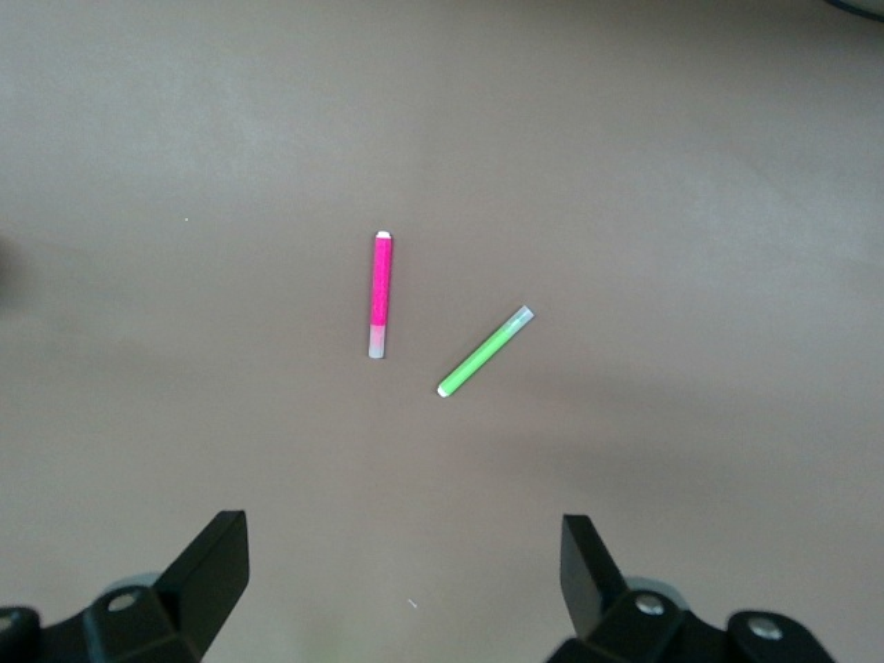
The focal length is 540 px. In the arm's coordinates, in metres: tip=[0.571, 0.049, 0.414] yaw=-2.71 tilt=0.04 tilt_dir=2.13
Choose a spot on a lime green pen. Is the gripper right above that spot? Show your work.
Lime green pen: at (499, 339)
Spot straight below the gripper: (429, 327)
Offset right in the image ~ 0.075 m
Offset up in the image ~ -0.012 m
Image right, in the arm's axes = (cos(yaw), sin(yaw)) = (cos(-2.71), sin(-2.71)) = (-0.908, -0.418)
Image up, in the arm's axes = (-sin(yaw), cos(yaw)) = (0.418, -0.908)
Move = offset right * image right + offset up * image up = 0.075 * (-0.908, -0.418) + (-0.012) * (0.418, -0.908) = (-0.073, -0.020) m
Target = tip + move = (0.571, 0.049) + (-0.073, -0.020) = (0.498, 0.029) m
Length of the move = sqrt((-0.073)**2 + (-0.020)**2) = 0.076 m
Lined up (within 0.02 m)? 0.076 >= 0.02, so no
